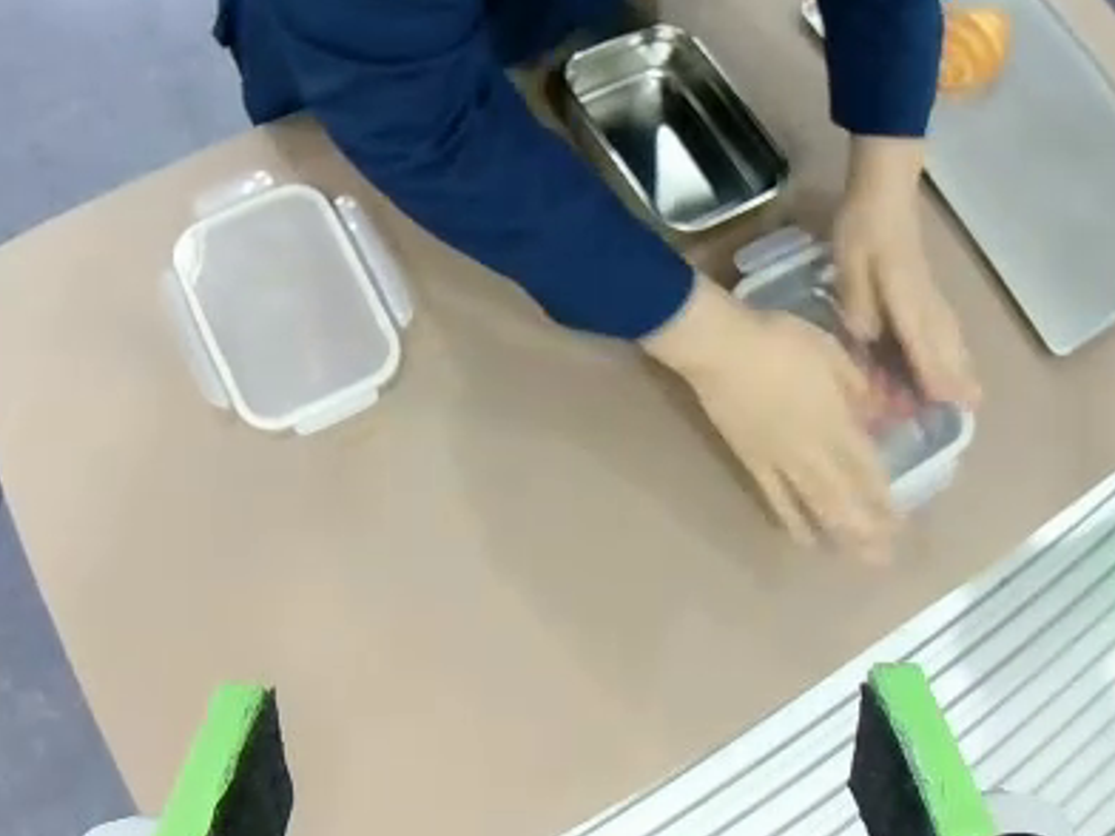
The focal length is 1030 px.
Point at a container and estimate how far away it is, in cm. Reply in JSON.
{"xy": [658, 109], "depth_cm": 86.0}
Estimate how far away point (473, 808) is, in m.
0.66
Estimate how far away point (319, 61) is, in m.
0.54
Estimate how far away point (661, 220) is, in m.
0.77
